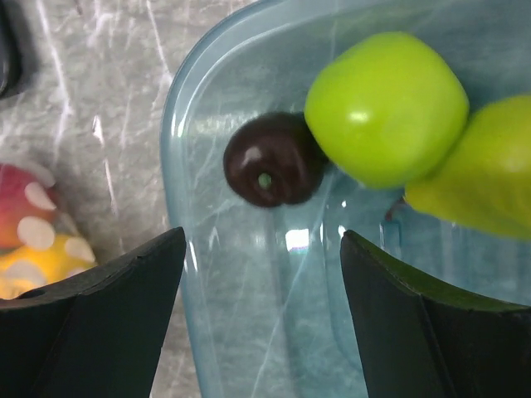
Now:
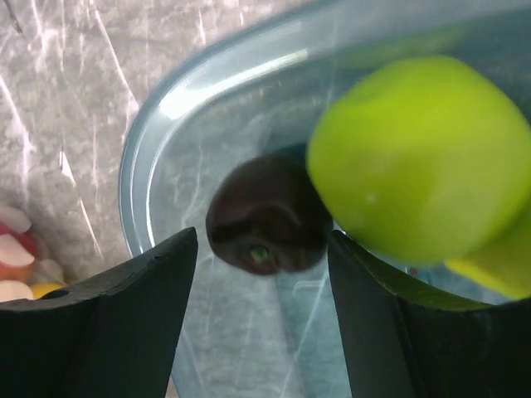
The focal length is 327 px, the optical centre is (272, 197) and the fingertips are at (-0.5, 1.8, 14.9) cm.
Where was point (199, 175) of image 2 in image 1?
[215, 137]
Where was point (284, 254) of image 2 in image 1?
[286, 181]
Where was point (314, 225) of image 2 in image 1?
[312, 166]
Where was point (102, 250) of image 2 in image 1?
[118, 208]
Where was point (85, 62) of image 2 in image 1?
[131, 40]
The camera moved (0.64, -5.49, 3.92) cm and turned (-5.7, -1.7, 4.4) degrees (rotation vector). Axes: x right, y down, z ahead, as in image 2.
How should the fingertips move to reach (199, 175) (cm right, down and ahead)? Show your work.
Same point in image 1: (215, 137)
Lens distortion: small
Corrected for the turn = (215, 137) rotated by (5.7, 1.7, -4.4) degrees = (218, 107)
Shift in y = 107 - 175 = -68 px
Pixels from centre = 107 - 197 = -90 px
Depth = (focal length · move down - pixels from centre · move ahead) / shift = (327 · (-5.49) - (-90) · 3.92) / (-68) = (-1795.23 - (-352.8)) / (-68) = -1442.43 / (-68) = 21.2 cm
Right of the camera = (x - centre x) · depth / focal length = (199 - 272) · 21.2 / 327 = -4.7 cm
Down from the camera = (y - centre y) · depth / focal length = (175 - 197) · 21.2 / 327 = -1.4 cm
From the fingertips = (right, down, depth) - fingertips = (-4.7, -1.4, 21.2) - (-0.5, 1.8, 14.9) = (-4.2, -3.2, 6.3) cm
Is that point where the fingertips would close? no
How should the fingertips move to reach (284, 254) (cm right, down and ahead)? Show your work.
Same point in image 1: (286, 181)
Lens distortion: small
Corrected for the turn = (286, 181) rotated by (5.7, 1.7, -4.4) degrees = (293, 147)
Shift in y = 147 - 254 = -107 px
Pixels from centre = 147 - 197 = -50 px
Depth = (focal length · move down - pixels from centre · move ahead) / shift = (327 · (-5.49) - (-50) · 3.92) / (-107) = (-1795.23 - (-196)) / (-107) = -1599.23 / (-107) = 14.9 cm
Right of the camera = (x - centre x) · depth / focal length = (284 - 272) · 14.9 / 327 = 0.5 cm
Down from the camera = (y - centre y) · depth / focal length = (254 - 197) · 14.9 / 327 = 2.6 cm
From the fingertips = (right, down, depth) - fingertips = (0.5, 2.6, 14.9) - (-0.5, 1.8, 14.9) = (1.0, 0.8, 0.0) cm
Is that point where the fingertips would close? yes
